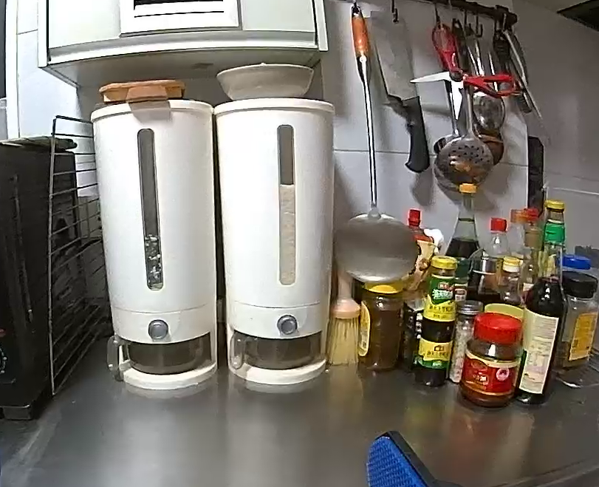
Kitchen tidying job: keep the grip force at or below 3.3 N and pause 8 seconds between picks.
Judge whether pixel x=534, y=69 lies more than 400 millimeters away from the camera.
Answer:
Yes.
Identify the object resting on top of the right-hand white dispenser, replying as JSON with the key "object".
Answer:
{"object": "bowl"}
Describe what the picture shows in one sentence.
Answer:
A kitchen counter holds two tall white dispensers and a cluster of sauce bottles and jars, with cooking utensils hanging on the tiled wall behind.
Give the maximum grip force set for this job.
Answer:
3.3 N
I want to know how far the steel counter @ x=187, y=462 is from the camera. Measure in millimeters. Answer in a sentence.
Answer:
The distance between the lens and the steel counter @ x=187, y=462 is 430 millimeters.
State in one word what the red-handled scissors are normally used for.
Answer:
Cutting
